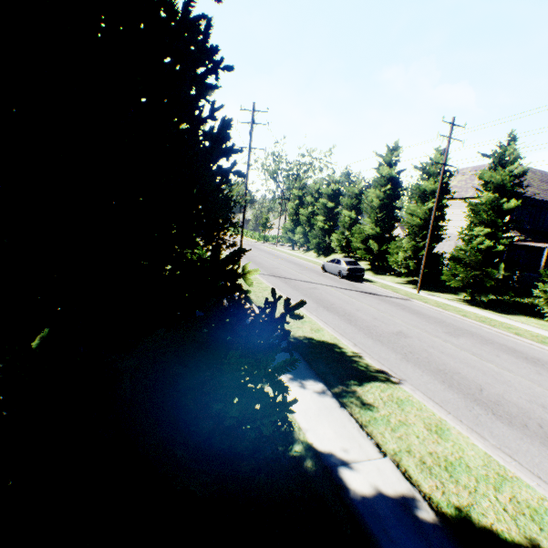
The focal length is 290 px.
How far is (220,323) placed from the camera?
334cm

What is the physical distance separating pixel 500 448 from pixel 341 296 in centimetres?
1208

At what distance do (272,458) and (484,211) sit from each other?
68.7ft

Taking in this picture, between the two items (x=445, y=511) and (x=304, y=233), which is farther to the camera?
(x=304, y=233)

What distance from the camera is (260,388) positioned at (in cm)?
246

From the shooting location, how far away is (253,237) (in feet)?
234

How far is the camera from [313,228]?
4386cm

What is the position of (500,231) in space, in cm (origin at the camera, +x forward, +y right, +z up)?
(1892, 1473, 277)

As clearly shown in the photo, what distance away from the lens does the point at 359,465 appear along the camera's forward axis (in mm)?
4492

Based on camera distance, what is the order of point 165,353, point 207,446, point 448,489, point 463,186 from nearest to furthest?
point 165,353 < point 207,446 < point 448,489 < point 463,186

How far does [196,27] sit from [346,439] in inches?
240

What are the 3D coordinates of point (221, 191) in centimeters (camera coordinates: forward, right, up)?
(361, -65, 100)

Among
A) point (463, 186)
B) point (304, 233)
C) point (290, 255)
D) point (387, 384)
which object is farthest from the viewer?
point (304, 233)

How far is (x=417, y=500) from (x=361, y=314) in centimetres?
1025

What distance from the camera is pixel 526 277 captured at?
74.0 ft

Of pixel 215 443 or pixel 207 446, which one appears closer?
pixel 215 443

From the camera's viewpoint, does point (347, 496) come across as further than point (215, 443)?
Yes

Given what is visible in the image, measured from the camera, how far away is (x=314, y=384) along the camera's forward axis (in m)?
6.78

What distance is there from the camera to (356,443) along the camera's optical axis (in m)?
4.97

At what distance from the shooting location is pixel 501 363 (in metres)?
9.65

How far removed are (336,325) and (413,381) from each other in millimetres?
4261

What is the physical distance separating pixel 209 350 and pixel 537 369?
11761 millimetres

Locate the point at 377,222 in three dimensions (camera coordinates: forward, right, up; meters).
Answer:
(28.84, 10.29, 5.10)
